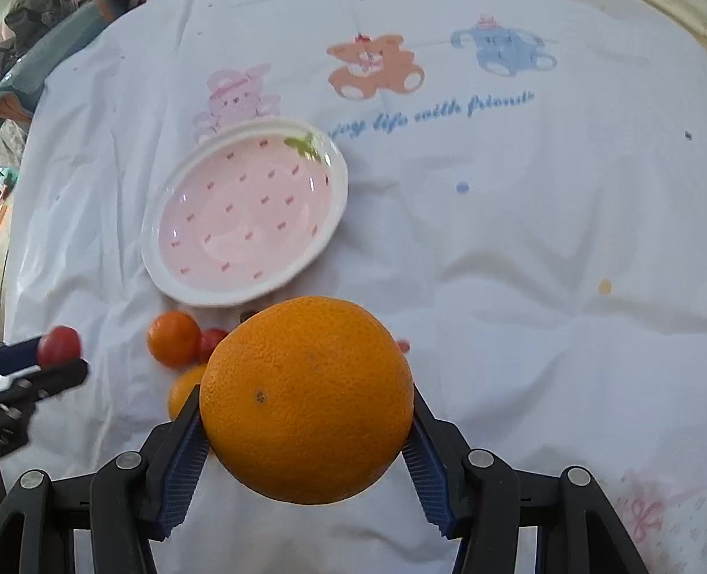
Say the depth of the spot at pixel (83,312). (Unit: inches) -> 11.0
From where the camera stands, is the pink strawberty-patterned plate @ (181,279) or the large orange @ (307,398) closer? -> large orange
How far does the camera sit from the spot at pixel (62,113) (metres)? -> 0.371
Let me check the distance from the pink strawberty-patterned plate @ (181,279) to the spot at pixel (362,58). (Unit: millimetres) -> 315
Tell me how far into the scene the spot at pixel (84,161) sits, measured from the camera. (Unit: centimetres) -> 37.9
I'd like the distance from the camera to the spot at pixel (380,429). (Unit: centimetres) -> 8.5
